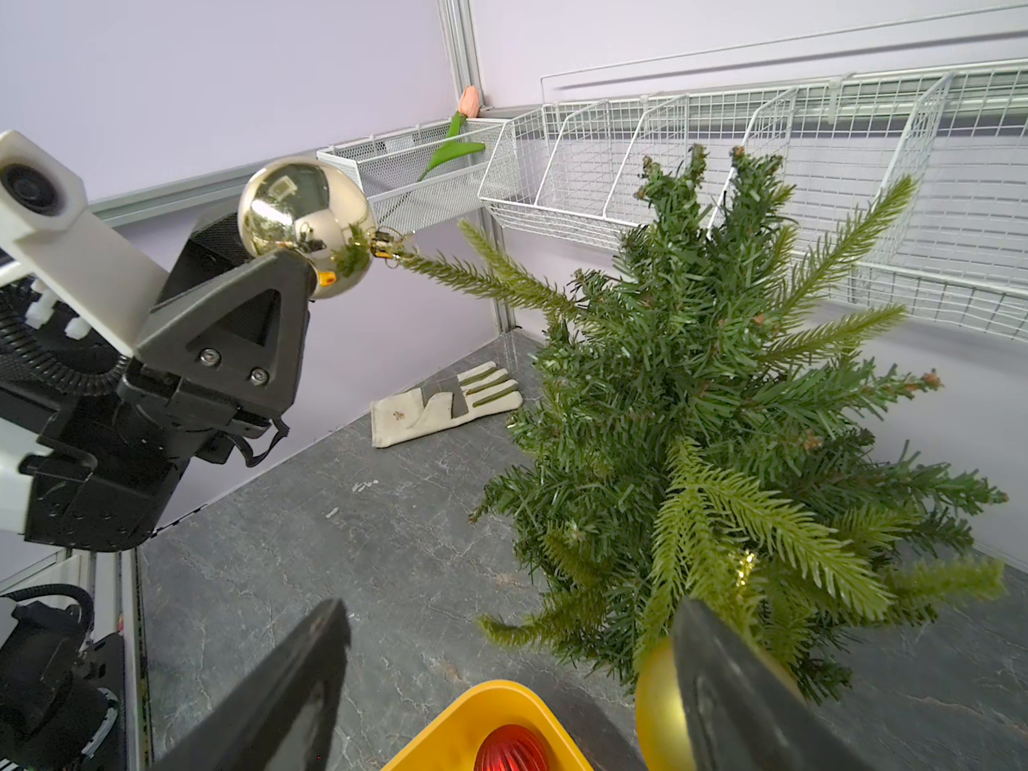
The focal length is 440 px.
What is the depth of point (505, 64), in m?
0.69
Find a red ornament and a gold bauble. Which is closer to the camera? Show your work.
Red ornament: at (509, 755), depth ≈ 32.2 cm
Gold bauble: at (661, 711), depth ≈ 14.8 cm
Depths: 14.8 < 32.2
Closer: gold bauble
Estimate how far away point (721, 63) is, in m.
0.45
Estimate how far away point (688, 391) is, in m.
0.24
